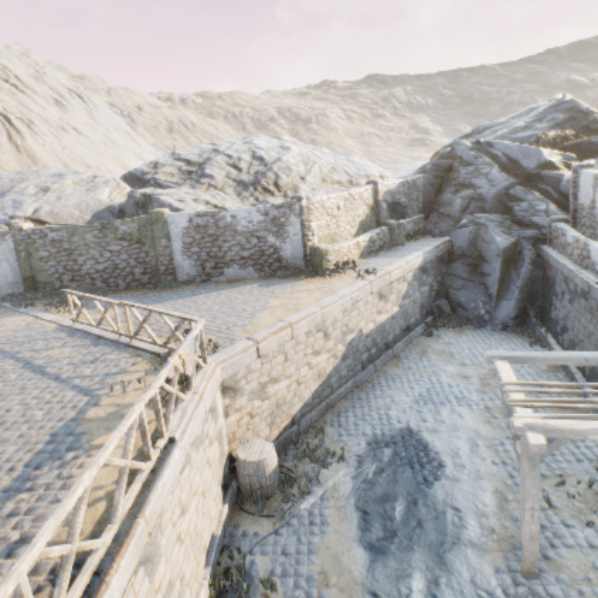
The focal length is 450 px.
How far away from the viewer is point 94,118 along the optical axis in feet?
246

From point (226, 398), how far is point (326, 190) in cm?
1780

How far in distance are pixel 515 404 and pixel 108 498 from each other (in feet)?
23.2

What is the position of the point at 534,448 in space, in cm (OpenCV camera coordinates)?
(380, 238, 767)

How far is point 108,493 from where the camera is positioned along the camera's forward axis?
6998 millimetres

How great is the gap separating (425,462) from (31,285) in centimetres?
1749

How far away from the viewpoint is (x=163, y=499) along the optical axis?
715 centimetres

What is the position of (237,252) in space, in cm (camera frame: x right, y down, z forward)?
(-260, -198, 1883)

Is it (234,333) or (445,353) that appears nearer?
(234,333)

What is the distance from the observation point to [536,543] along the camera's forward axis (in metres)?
8.57

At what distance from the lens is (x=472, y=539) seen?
975 cm

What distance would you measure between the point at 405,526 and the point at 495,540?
5.72 feet

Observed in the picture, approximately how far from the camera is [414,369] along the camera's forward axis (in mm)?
16998

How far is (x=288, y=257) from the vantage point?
61.6 ft

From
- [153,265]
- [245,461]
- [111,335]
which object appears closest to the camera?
[245,461]

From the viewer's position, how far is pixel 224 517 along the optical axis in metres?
10.5

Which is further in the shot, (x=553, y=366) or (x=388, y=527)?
(x=553, y=366)

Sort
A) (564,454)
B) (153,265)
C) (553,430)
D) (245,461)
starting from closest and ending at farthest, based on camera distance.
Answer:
(553,430) → (245,461) → (564,454) → (153,265)

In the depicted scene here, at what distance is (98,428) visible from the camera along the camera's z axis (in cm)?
879

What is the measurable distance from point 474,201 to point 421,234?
3429 millimetres

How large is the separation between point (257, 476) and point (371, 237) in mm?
13145

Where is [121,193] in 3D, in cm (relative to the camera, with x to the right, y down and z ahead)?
(-946, -566, 2343)
